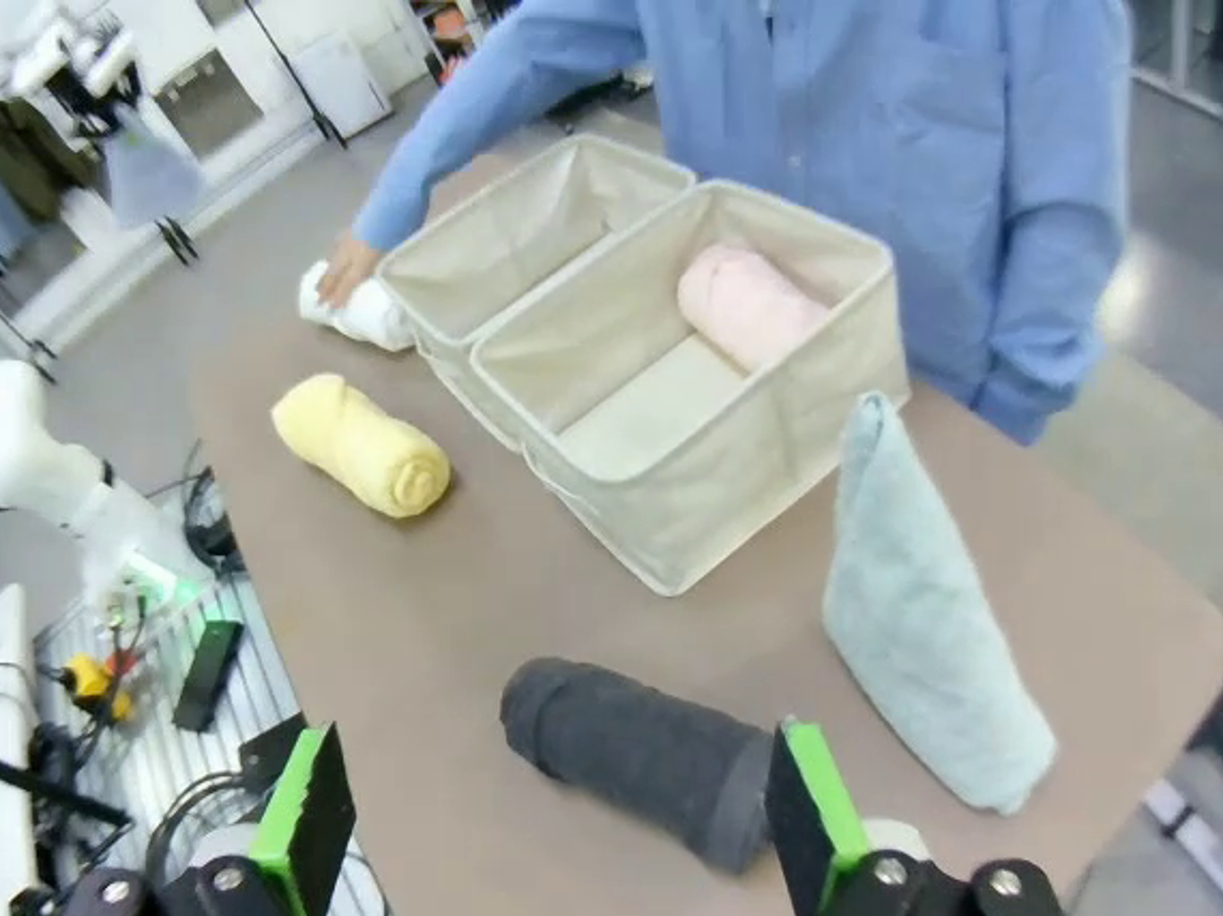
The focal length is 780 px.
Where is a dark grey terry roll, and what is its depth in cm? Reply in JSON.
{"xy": [638, 756], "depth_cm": 45.2}
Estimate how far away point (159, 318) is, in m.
3.420
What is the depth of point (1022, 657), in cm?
45.2
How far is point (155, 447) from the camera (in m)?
2.707
